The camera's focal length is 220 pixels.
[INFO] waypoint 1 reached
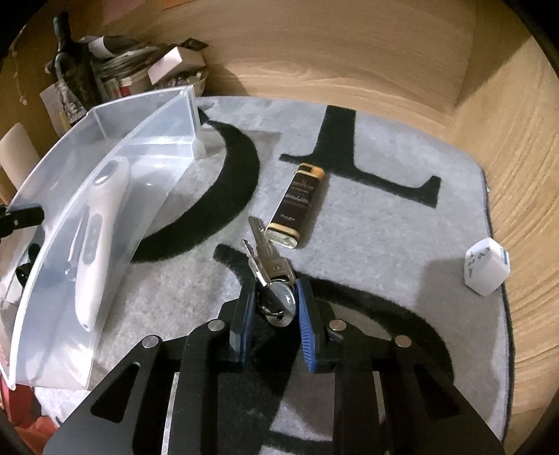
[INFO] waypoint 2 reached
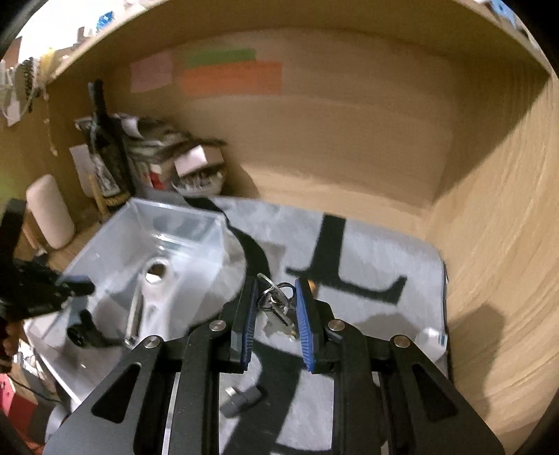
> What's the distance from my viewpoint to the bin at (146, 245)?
It's 30.9 cm away.
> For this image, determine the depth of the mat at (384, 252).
About 30.8 cm from the camera.
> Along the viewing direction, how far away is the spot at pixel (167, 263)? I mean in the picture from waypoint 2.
Approximately 24.2 cm.
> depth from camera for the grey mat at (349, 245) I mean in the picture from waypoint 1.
It's 14.8 cm away.
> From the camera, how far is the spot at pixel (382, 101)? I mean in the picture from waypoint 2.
The spot at pixel (382, 101) sits about 27.1 cm away.
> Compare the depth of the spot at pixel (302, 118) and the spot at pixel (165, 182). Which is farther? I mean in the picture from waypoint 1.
The spot at pixel (302, 118).
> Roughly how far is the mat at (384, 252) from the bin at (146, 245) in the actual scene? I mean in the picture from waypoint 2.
That's roughly 38.3 cm.
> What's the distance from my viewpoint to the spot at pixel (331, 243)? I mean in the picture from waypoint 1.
Close to 14.9 cm.
